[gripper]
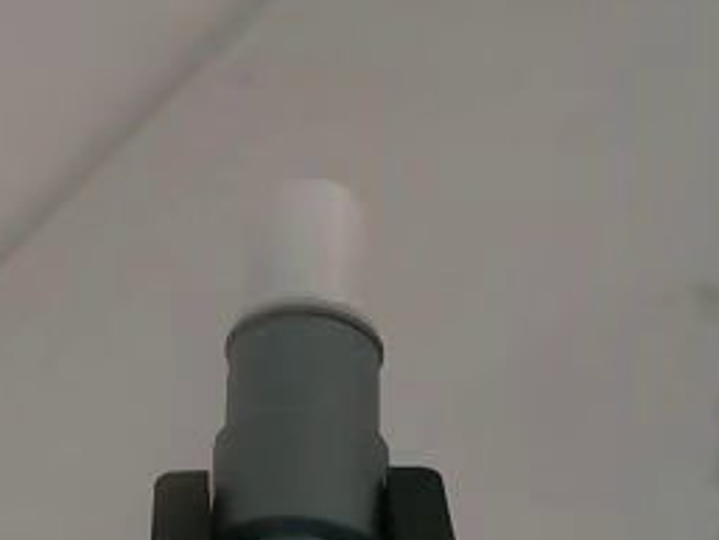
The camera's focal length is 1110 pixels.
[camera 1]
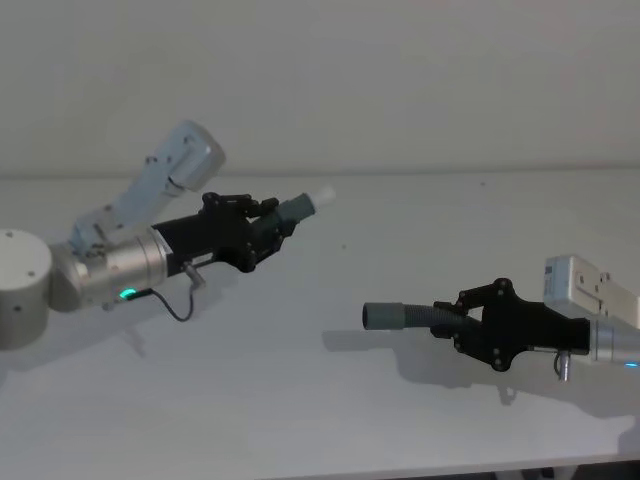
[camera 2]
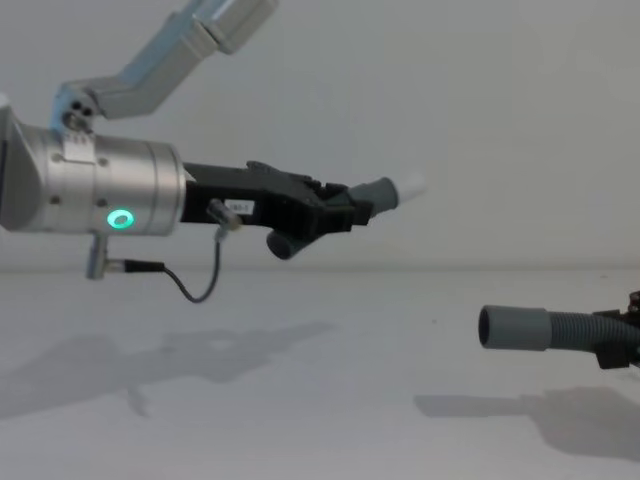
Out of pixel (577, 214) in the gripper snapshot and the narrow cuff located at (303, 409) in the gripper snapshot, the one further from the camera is pixel (577, 214) in the gripper snapshot.
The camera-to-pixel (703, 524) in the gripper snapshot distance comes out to 316 millimetres.
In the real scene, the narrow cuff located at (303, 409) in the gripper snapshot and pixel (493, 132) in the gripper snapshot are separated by 340 millimetres, point to point.
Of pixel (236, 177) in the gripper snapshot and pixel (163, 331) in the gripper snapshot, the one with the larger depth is pixel (236, 177) in the gripper snapshot.
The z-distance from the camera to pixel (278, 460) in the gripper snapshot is 163 millimetres.
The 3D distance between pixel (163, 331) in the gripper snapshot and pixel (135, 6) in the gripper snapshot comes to 188 millimetres.
